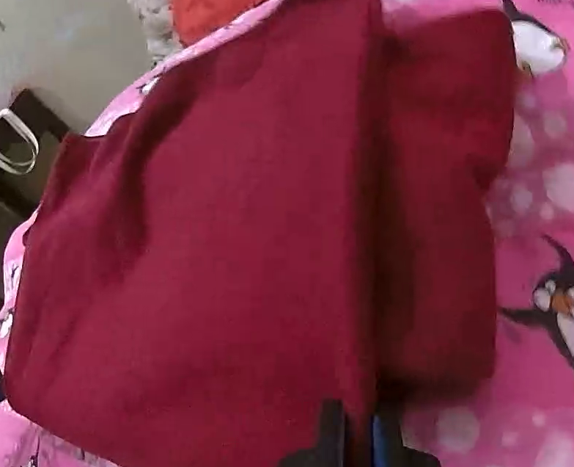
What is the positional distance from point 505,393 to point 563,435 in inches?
0.99

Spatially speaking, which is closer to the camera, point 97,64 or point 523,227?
point 523,227

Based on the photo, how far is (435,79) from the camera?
0.155 m

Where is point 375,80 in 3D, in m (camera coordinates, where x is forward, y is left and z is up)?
(0.162, -0.032, 0.058)

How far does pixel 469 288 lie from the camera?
12.3cm

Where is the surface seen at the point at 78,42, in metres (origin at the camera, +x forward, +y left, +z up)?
(1.453, 0.782, 0.722)

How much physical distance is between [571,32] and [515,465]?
6.99 inches

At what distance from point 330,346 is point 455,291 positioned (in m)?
0.041

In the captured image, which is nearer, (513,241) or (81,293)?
(513,241)

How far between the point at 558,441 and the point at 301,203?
0.120m

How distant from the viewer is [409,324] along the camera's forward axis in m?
0.124

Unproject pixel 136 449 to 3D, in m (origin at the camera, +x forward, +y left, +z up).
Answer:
(0.191, 0.075, -0.099)

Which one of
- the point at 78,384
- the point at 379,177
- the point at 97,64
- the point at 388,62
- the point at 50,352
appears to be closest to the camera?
the point at 379,177

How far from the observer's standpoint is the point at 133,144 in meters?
0.281

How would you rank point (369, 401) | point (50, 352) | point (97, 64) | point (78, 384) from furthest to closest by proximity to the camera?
point (97, 64)
point (50, 352)
point (78, 384)
point (369, 401)

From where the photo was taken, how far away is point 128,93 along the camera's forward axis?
502 mm

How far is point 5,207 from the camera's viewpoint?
2259mm

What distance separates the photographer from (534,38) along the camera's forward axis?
167mm

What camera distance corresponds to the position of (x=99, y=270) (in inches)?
11.33

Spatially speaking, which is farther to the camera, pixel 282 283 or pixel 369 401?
pixel 282 283

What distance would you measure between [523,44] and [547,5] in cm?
2.9

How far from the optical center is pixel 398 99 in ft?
0.525
